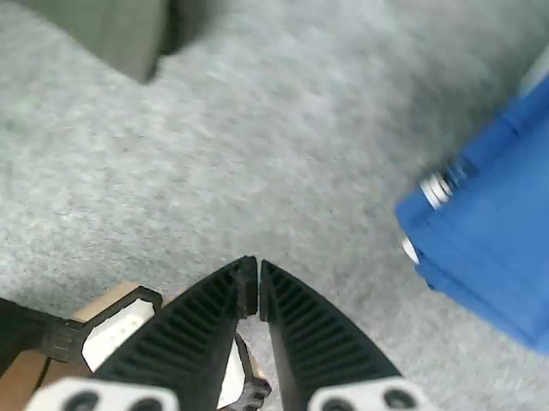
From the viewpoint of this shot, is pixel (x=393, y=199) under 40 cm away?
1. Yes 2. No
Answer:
1.
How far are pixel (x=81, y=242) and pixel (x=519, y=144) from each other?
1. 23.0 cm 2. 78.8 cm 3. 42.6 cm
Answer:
1.
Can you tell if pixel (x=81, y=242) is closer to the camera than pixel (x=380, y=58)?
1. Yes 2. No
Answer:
2.
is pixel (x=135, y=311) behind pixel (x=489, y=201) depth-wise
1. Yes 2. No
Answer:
1.
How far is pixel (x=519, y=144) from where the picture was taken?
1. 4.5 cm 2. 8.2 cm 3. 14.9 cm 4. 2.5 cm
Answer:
3.
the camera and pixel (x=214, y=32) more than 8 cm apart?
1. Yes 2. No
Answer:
1.
